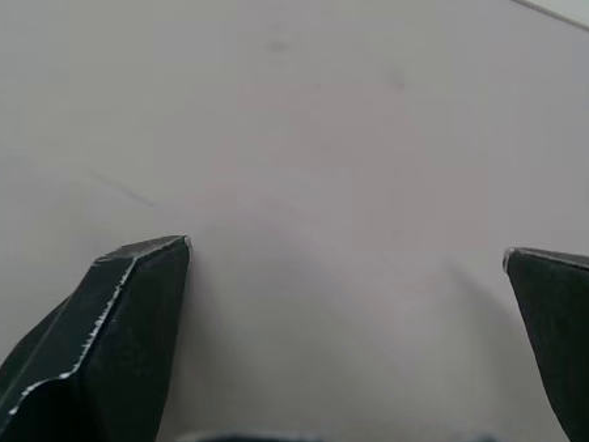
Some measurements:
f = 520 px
Q1. Estimate how far from the lens the point at (445, 330) is. Answer in cm. Number only.
A1. 11.2

Q2. Distance of the point at (110, 339) relative to the point at (292, 221)? Answer in cm. Number only.
A2. 6.1

Q3. In terms of depth, which comes first from the camera: the point at (37, 404) or the point at (409, 390)?
A3. point at (37, 404)

Q4. Give me the direct distance from the point at (429, 280) to the point at (37, 404). Answer in cm. Number only.
A4. 8.6

